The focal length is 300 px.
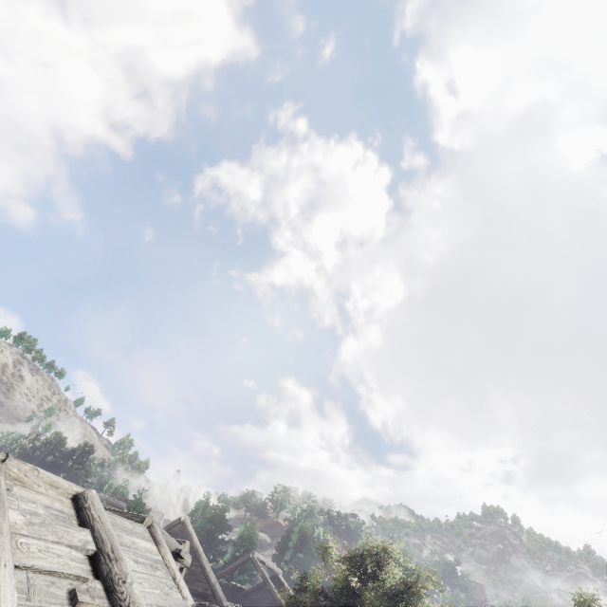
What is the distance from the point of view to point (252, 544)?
31969mm

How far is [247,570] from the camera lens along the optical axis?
30438 millimetres

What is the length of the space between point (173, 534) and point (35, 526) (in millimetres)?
15793

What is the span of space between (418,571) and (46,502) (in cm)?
1333

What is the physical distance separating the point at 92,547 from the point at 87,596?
113cm

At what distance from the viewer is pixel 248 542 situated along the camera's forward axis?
32469 mm

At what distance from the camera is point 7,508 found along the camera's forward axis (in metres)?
5.11

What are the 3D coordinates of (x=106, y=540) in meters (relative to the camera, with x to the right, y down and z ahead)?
(-3.95, 4.75, 6.09)

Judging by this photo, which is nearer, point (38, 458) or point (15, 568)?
point (15, 568)

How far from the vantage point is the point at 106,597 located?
204 inches

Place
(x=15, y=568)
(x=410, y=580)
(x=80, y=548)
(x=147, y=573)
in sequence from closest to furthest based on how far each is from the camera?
(x=15, y=568) < (x=80, y=548) < (x=147, y=573) < (x=410, y=580)

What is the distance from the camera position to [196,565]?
1598cm

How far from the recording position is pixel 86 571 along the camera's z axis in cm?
537

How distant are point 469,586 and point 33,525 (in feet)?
312

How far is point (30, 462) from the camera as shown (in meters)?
63.2

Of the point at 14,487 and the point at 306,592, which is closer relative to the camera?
the point at 14,487

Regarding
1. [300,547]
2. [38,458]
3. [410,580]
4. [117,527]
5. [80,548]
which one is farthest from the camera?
[38,458]

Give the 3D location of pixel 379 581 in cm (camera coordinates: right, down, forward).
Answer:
(323, 1178, 1284)

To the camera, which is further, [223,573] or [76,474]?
[76,474]

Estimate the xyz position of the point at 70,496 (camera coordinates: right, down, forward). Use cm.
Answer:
(-532, 441, 693)

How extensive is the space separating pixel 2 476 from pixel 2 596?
2538 mm

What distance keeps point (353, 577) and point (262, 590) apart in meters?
18.7

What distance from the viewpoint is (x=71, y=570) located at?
5133 mm
